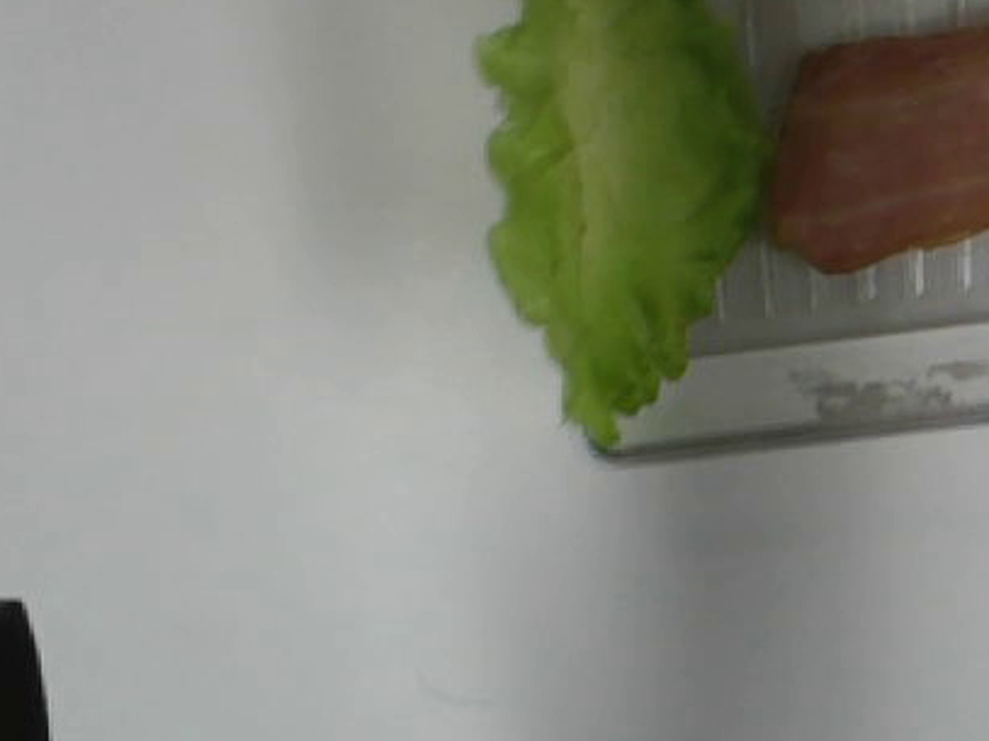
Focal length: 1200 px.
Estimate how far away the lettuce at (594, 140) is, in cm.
25.8
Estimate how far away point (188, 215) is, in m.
0.274
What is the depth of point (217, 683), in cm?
30.3
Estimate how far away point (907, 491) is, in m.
0.285
